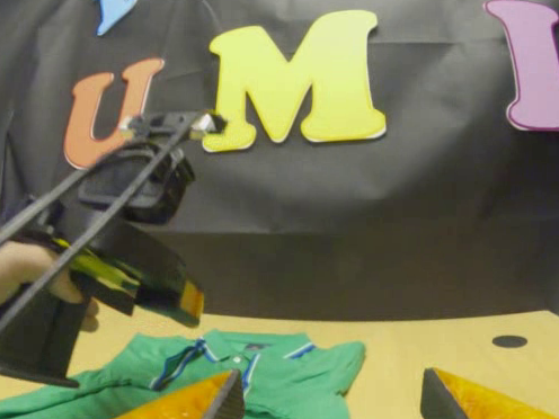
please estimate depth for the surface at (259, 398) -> 324 mm from the camera.
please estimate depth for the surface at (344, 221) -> 587 mm from the camera.
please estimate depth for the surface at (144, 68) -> 799 mm from the camera.
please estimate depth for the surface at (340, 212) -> 587 mm from the camera.
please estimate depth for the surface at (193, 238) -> 675 mm from the camera.
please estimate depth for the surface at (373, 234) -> 577 mm from the camera.
